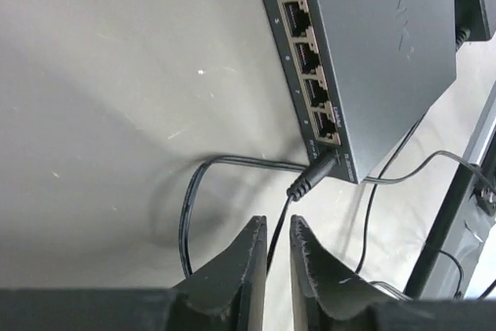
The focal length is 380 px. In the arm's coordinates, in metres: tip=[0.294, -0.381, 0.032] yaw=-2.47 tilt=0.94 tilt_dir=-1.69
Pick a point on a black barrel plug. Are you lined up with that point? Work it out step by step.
Black barrel plug: at (311, 176)
Spot straight below the gripper: (249, 214)
Error right in the picture ≈ 0.020 m
Error up in the picture ≈ 0.016 m
Picture right, in the arm's axes = (cos(yaw), sin(yaw)) = (cos(-2.47), sin(-2.47)) = (-0.783, -0.622)
Picture up, in the arm's axes = (-sin(yaw), cos(yaw)) = (0.622, -0.783)
Move = error right × picture right + error up × picture up = 0.020 × (-0.783, -0.622) + 0.016 × (0.622, -0.783) = (-0.006, -0.025) m
Goal = tip + move = (0.294, -0.381) + (-0.006, -0.025) = (0.288, -0.406) m
Length of the move = √((-0.006)² + (-0.025)²) = 0.026 m
Lined up (within 0.02 m)? 0.026 ≥ 0.02, so no
